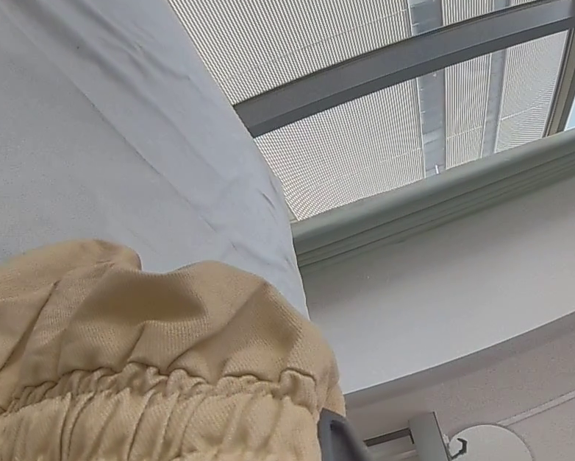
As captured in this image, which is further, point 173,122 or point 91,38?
point 173,122

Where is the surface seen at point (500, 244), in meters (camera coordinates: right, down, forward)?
(1.261, 0.087, 2.079)

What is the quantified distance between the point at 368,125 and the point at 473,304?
1.164 meters

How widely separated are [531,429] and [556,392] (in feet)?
1.006

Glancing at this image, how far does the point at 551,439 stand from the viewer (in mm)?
2048

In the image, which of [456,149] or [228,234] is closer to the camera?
[228,234]

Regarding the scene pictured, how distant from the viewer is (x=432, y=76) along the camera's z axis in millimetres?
1473

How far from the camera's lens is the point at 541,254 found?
1977 mm

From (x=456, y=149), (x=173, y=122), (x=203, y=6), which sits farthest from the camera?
(x=456, y=149)

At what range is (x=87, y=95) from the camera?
46.8cm

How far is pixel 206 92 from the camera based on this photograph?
1.064 meters

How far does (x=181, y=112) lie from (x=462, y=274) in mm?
1841

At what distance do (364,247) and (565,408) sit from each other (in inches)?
71.73

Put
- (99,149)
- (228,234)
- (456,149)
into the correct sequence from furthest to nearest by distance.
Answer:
1. (456,149)
2. (228,234)
3. (99,149)

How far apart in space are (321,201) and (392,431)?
1.649m

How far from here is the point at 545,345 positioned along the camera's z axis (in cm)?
228.0

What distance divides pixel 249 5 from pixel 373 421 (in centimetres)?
252.5

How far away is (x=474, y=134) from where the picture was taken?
1.836 meters

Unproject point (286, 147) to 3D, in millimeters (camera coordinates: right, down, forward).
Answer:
(-5, -360, 1634)

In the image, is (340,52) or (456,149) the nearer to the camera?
(340,52)

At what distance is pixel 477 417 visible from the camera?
2267 mm

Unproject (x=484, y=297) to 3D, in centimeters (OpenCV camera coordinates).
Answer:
(110.4, 37.9, 197.7)

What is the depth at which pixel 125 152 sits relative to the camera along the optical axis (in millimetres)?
530
